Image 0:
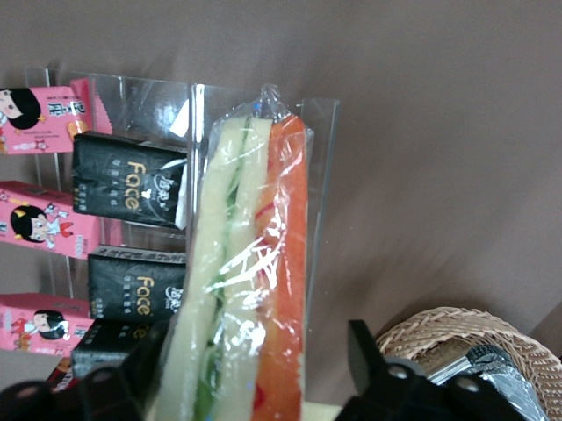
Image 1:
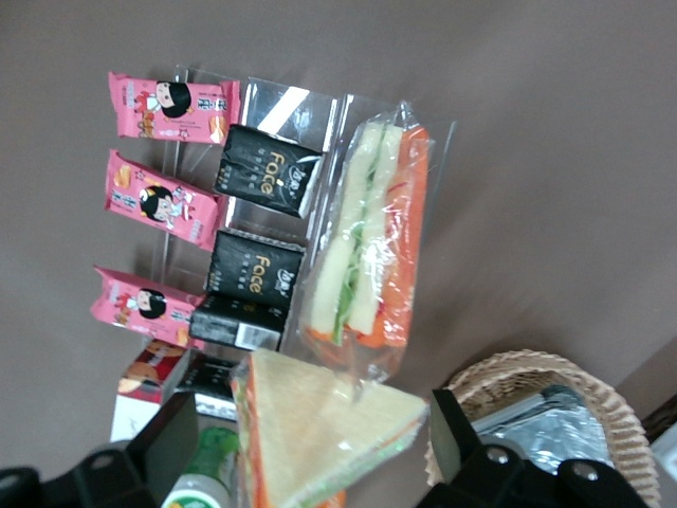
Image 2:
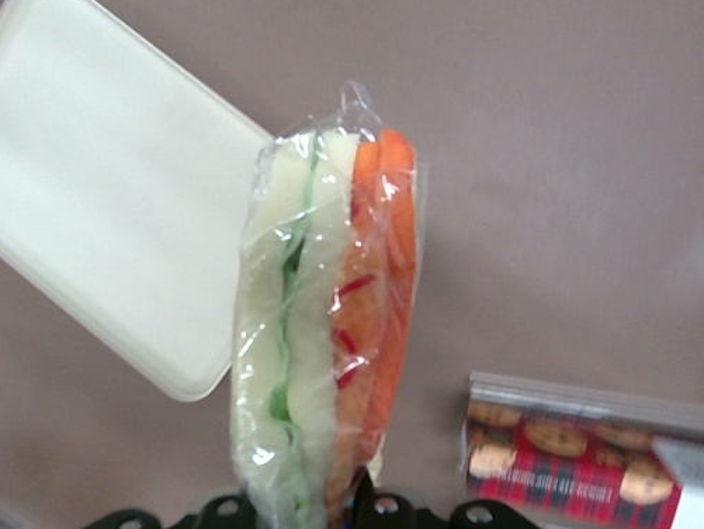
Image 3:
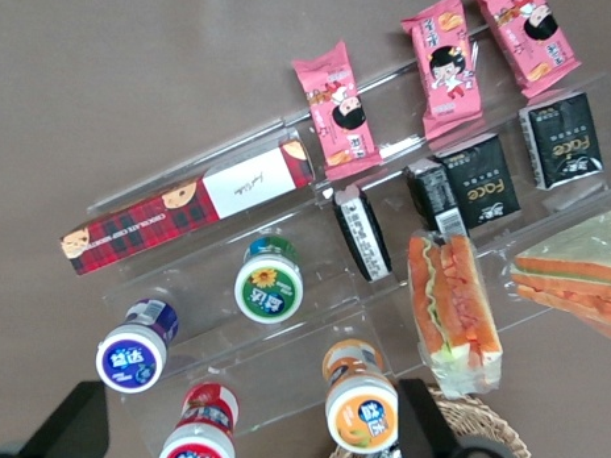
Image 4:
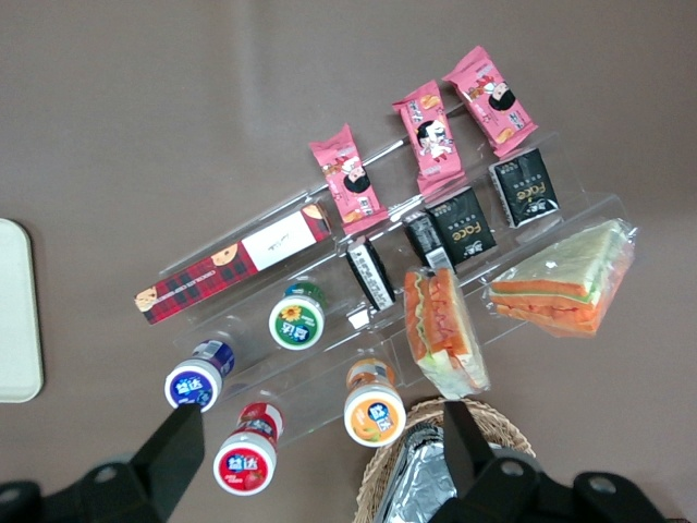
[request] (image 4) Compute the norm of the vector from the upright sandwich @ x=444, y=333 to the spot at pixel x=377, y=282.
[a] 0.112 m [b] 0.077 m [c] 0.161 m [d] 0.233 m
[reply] [a]
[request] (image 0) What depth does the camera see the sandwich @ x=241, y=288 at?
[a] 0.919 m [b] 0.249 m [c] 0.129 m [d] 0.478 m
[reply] [c]
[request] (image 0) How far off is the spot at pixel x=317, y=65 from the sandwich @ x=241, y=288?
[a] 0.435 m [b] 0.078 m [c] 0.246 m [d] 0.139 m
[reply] [c]
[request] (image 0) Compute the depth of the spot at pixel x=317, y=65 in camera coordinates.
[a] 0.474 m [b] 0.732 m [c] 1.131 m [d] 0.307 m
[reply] [d]
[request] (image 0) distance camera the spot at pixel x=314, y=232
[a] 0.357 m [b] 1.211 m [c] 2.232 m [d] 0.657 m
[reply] [a]
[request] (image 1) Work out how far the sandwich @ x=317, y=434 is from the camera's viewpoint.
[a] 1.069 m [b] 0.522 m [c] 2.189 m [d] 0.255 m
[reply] [d]
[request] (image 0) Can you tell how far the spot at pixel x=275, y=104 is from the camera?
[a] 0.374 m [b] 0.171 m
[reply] [b]
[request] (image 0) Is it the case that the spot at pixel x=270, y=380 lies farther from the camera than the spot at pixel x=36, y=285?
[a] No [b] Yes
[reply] [a]
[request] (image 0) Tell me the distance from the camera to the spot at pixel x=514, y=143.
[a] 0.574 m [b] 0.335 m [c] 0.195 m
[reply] [b]
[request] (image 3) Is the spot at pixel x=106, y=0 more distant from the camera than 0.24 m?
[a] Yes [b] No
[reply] [a]
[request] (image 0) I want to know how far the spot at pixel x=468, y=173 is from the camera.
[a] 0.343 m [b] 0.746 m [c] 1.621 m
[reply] [a]
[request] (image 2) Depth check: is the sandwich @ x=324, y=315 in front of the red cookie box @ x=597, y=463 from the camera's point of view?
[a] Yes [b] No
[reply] [a]
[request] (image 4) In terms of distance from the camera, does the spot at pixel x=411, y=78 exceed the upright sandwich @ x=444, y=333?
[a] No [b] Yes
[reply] [b]
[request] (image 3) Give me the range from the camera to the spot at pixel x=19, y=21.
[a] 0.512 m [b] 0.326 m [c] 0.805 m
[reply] [a]
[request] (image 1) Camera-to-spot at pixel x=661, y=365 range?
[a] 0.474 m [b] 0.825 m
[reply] [a]
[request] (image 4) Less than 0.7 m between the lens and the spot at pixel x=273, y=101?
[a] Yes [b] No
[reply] [a]
